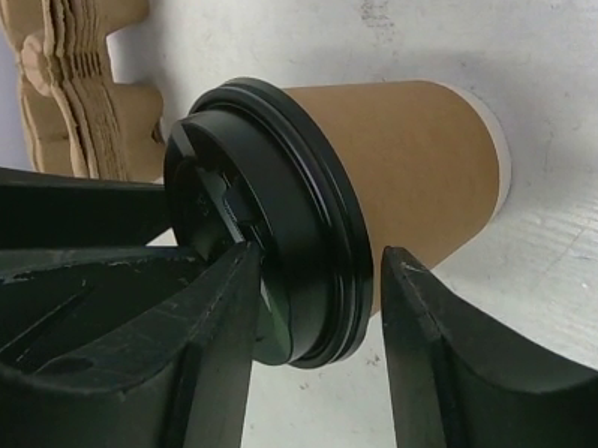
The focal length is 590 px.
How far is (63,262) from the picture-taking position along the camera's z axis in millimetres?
174

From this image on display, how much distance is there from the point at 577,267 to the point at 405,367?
12.4cm

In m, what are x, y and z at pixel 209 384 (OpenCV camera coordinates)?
(-0.013, 0.024, 0.090)

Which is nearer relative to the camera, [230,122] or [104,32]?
[230,122]

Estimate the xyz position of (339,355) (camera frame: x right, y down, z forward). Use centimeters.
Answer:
(1.2, 3.7, 16.9)

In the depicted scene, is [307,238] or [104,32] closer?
[307,238]

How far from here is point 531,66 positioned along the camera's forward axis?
7.56 inches

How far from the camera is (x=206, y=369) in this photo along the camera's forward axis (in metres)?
0.09

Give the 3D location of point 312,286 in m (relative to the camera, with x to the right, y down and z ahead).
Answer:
(0.004, 0.016, 0.150)

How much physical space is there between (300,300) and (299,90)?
0.06m

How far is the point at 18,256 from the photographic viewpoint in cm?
17.2

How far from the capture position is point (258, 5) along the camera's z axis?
0.30 metres

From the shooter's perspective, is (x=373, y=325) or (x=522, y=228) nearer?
(x=522, y=228)

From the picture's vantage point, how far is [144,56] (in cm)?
41.0

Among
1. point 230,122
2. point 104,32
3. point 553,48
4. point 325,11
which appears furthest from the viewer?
point 104,32

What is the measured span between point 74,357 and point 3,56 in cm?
65.5

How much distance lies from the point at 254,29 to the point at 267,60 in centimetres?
1.9

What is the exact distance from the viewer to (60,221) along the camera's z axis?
219 millimetres

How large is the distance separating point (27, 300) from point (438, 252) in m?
0.12

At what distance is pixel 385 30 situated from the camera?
0.776 ft

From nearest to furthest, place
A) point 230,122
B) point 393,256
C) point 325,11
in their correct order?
1. point 393,256
2. point 230,122
3. point 325,11

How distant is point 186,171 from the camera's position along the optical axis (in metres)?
0.17

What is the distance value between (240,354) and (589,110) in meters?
0.14
